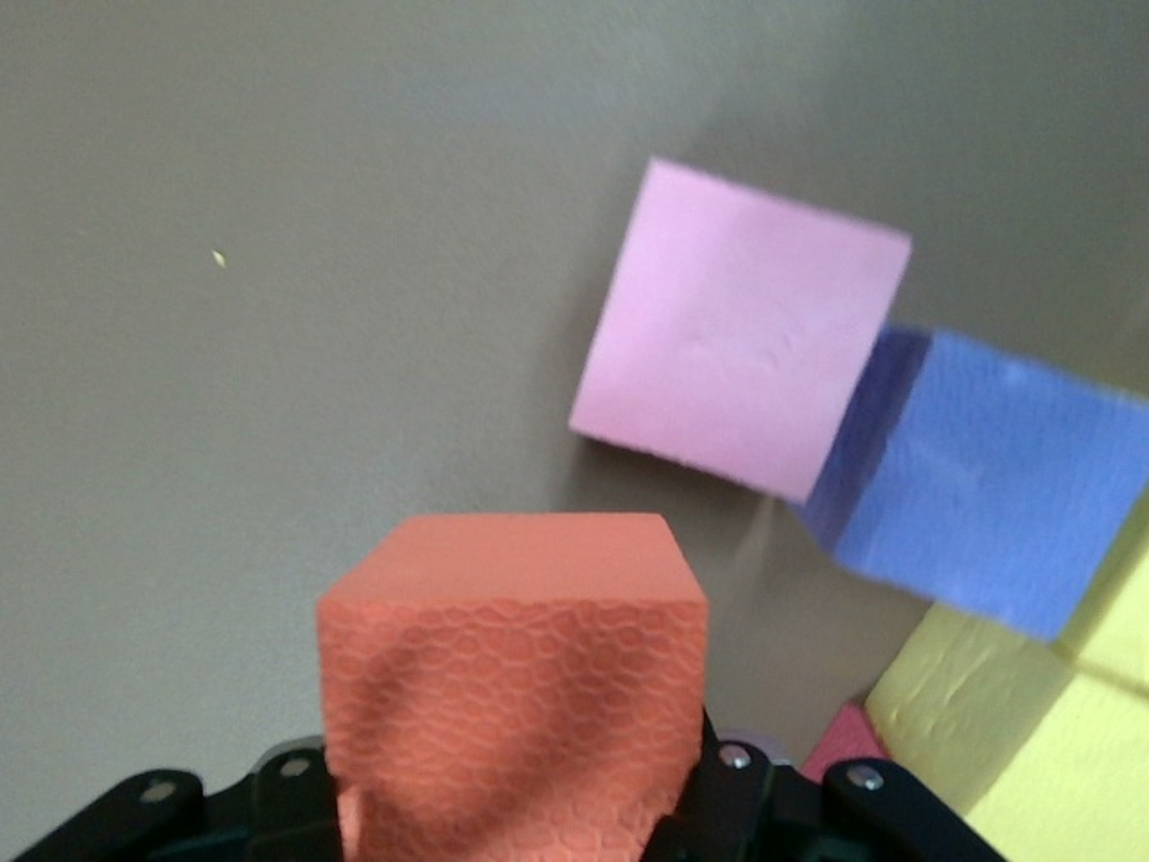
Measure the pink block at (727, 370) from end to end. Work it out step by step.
Physical size ≈ 6.1 cm
Opposite edges: (697, 467), (782, 199)
Apparent size = √((782 - 697)² + (467 - 199)²) = 281 px
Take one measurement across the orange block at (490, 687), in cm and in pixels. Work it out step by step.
Physical size ≈ 5.7 cm
Opposite edges: (322, 687), (702, 687)
Apparent size = 702 - 322 = 380 px
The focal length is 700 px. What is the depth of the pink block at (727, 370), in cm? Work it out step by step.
Depth = focal length × physical size / apparent size = 700 × 6.1 / 281 = 15.2 cm
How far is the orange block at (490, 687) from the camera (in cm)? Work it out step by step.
Depth = focal length × physical size / apparent size = 700 × 5.7 / 380 = 10.5 cm
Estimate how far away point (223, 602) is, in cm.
25.0
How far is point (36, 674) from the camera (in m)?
0.263
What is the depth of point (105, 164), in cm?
21.7
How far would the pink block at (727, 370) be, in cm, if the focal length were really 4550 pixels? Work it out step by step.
Depth = focal length × physical size / apparent size = 4550 × 6.1 / 281 = 98.8 cm
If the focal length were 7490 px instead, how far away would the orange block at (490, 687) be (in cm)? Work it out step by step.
Depth = focal length × physical size / apparent size = 7490 × 5.7 / 380 = 112.3 cm
